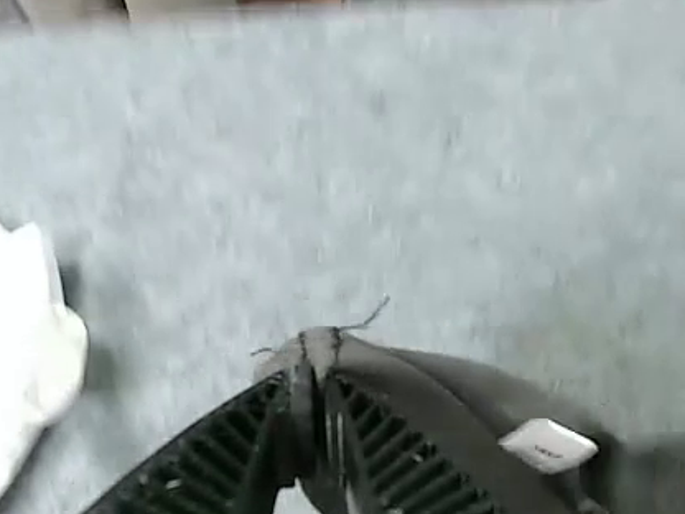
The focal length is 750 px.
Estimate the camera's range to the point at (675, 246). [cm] 40.3cm
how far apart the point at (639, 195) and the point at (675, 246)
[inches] 1.4in
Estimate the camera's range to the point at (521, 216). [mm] 420mm
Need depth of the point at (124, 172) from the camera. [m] 0.457m
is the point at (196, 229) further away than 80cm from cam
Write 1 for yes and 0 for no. 0
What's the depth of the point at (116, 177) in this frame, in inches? 17.9in
